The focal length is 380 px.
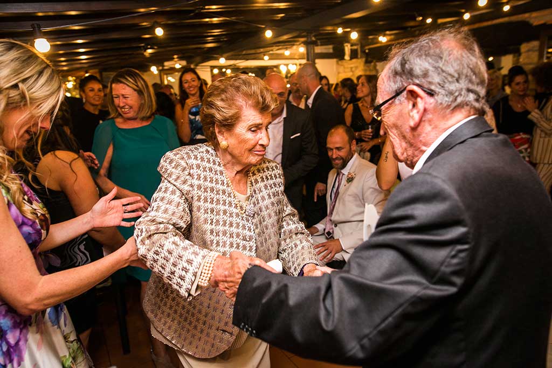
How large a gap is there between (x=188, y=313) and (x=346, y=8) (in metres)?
5.04

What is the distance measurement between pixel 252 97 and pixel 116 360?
92.5 inches

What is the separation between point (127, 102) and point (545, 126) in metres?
4.27

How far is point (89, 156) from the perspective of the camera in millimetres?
2703

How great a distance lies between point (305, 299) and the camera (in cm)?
86

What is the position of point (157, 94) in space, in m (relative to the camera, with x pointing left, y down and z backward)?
(1.67, -1.26, -5.36)

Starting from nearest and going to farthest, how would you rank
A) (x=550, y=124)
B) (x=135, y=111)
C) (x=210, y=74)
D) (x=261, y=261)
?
1. (x=261, y=261)
2. (x=135, y=111)
3. (x=550, y=124)
4. (x=210, y=74)

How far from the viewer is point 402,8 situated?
20.6 ft

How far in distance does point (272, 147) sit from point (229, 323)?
7.70 feet

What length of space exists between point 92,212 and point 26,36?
452 cm

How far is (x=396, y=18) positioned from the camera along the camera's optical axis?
23.7 feet

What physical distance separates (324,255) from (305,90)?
2.47 metres

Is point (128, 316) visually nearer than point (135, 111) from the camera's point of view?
No

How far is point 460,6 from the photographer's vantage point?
6598mm

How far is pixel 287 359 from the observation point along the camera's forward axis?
2.74m

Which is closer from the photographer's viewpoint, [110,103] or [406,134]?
[406,134]

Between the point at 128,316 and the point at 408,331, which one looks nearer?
the point at 408,331

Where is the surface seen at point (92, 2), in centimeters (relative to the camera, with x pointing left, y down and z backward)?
(187, -186, -391)

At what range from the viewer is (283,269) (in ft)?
5.86

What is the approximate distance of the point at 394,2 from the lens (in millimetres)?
4934

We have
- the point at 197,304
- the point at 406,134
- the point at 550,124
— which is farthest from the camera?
the point at 550,124

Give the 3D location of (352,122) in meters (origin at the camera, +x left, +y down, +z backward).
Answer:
(-0.97, -0.78, -4.84)

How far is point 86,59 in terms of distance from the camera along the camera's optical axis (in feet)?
27.5
